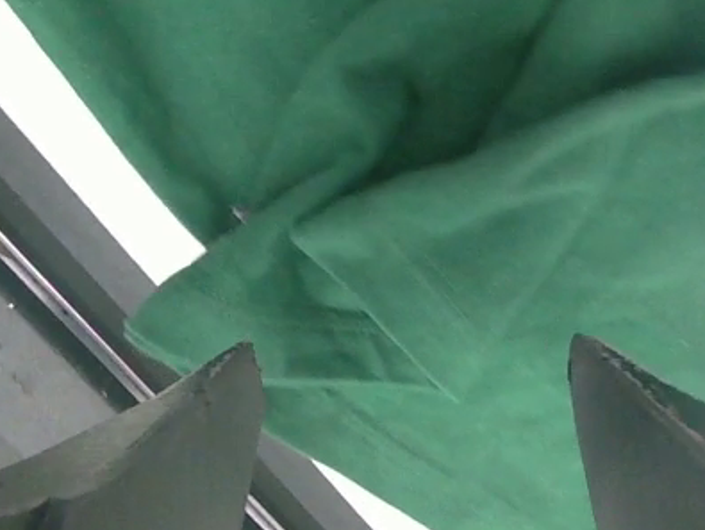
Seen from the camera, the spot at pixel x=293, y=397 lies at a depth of 22.7 centimeters.
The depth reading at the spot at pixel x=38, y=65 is 20.2 centimeters.
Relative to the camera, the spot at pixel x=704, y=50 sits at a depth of 16.7 centimeters.
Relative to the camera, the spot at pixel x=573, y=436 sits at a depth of 24.0 centimeters.
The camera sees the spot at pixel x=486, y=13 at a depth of 17.9 centimeters.
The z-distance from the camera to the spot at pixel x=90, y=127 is 20.8 centimeters.
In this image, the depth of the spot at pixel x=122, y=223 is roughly 22.0 centimeters.
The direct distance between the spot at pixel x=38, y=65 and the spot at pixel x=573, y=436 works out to 20.7 centimeters.
